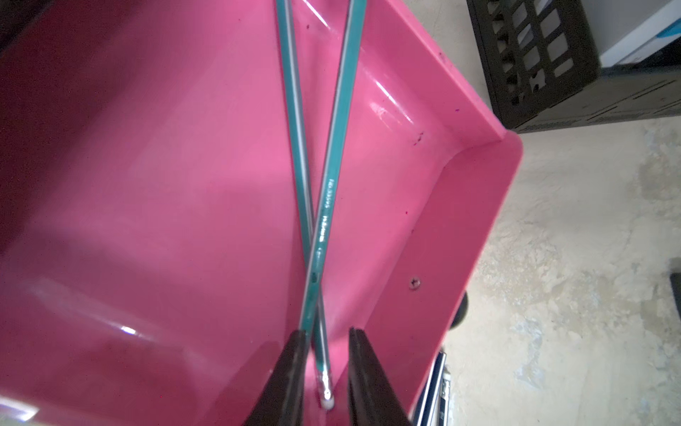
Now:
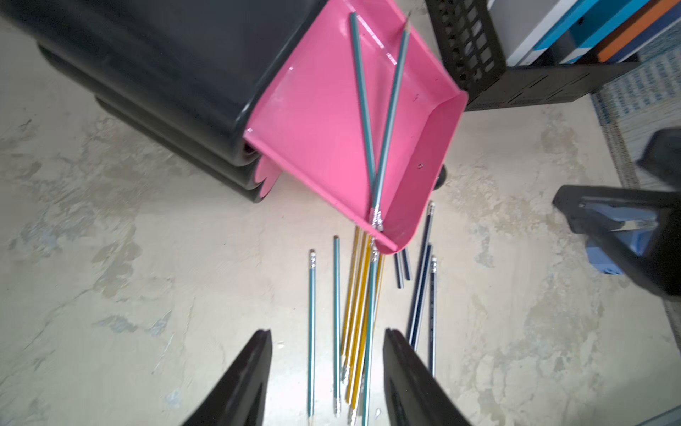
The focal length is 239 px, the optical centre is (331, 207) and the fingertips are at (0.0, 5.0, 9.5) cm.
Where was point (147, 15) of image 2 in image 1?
out of view
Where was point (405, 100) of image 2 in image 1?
[398, 144]
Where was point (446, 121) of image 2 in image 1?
[482, 184]
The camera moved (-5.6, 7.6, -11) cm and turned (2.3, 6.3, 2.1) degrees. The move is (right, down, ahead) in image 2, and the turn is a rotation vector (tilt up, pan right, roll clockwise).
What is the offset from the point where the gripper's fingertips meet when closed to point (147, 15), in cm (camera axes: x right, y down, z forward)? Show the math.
Same point in image 1: out of view, so can't triangulate
Depth by eye ≈ 13.1 cm
Right of the camera ≈ -10.2 cm
Down from the camera ≈ -9.9 cm
From the fingertips = (right, down, depth) − fingertips = (-10.2, -9.9, 13.1) − (0.0, 5.0, 9.5) = (-10.2, -14.9, 3.6) cm
Would the fingertips close on that exact spot? no
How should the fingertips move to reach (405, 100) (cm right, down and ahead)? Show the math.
Same point in image 1: (398, 144)
Lens distortion: small
Corrected for the turn = (398, 144) rotated by (-2.3, -6.3, -2.1) degrees = (368, 154)
Shift in y = 154 − 100 = 54 px
Pixels from centre = 154 − 207 = -53 px
Depth = (focal length × move down − pixels from centre × move ahead) / shift = (239 × 7.6 − (-53) × (-11)) / 54 = (1816.4 − 583) / 54 = 1233.4 / 54 = 22.8 cm
Right of the camera ≈ 7.1 cm
Down from the camera ≈ -9.6 cm
From the fingertips = (right, down, depth) − fingertips = (7.1, -9.6, 22.8) − (0.0, 5.0, 9.5) = (7.1, -14.6, 13.3) cm
Would the fingertips close on that exact spot? no
